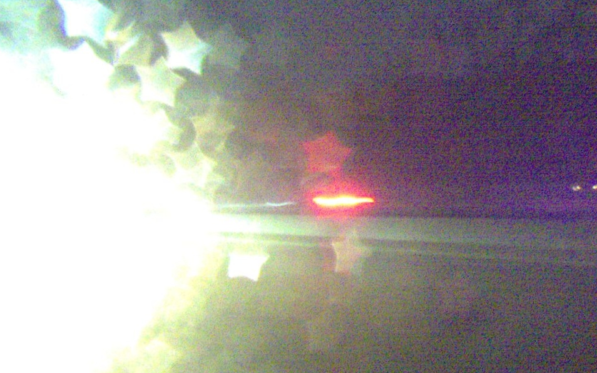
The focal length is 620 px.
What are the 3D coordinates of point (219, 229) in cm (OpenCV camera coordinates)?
(-273, 150, 2264)

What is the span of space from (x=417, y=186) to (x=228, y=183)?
27749mm

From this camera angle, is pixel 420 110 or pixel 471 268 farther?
pixel 420 110

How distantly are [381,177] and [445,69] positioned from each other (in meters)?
17.2

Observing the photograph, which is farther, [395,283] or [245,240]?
[245,240]

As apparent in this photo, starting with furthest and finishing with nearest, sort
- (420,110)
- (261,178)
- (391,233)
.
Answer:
(261,178)
(420,110)
(391,233)

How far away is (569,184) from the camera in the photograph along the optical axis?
3660 cm

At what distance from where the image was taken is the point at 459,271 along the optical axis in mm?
11951

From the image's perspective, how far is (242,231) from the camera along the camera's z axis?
70.8 ft

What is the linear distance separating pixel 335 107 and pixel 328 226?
175ft

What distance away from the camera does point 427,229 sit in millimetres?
15658

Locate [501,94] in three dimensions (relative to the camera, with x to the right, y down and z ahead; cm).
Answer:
(1663, -733, 4947)

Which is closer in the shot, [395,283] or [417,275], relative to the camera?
[395,283]

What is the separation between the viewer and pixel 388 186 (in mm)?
51356

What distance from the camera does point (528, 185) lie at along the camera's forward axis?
41.1 m

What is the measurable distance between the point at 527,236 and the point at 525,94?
1291 inches

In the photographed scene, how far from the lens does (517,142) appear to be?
43261 millimetres

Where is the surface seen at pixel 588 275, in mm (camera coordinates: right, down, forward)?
(5248, 1571, 10764)

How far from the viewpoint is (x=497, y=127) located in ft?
144

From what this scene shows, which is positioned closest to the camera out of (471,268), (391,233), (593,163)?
(471,268)

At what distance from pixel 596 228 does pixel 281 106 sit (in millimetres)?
59422

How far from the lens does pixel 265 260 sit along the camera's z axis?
1529 centimetres

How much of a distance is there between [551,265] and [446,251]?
9.22 ft
